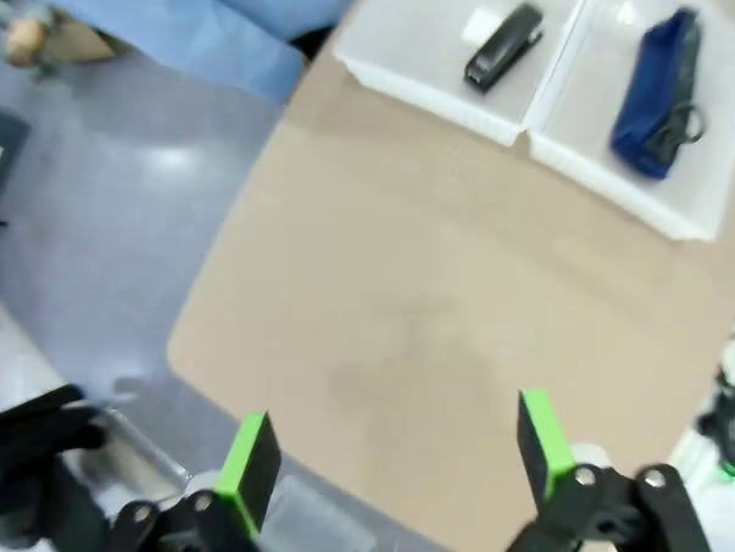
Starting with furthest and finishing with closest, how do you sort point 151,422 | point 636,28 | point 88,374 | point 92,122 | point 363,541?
point 92,122 > point 88,374 > point 151,422 > point 363,541 > point 636,28

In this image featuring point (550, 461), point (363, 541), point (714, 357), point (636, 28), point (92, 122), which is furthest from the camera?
point (92, 122)

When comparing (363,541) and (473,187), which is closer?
(473,187)

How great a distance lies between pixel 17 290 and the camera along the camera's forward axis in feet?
5.997

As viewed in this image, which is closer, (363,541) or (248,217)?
(248,217)

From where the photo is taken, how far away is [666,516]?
6.8cm

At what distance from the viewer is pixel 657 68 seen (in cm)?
37.4

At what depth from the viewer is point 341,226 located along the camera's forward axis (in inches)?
19.26

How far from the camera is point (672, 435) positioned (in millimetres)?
389

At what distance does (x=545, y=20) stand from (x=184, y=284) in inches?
58.46

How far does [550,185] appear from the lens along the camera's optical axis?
0.444m

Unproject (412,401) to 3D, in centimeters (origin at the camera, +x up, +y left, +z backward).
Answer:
(-13.4, -4.8, -45.7)

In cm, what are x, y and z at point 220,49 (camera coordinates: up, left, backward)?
(26.8, 17.3, -45.6)

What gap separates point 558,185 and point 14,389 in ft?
8.567

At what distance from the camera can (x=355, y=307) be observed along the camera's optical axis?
0.479m

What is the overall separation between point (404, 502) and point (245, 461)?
1.311 ft

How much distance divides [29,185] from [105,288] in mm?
916

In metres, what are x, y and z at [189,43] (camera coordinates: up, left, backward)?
(0.263, 0.199, -0.423)

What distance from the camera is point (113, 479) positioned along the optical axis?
1569mm

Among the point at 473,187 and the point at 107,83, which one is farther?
the point at 107,83

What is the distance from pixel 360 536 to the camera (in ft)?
4.327

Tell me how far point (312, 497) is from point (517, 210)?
1280mm

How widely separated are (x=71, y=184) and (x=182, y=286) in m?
0.907
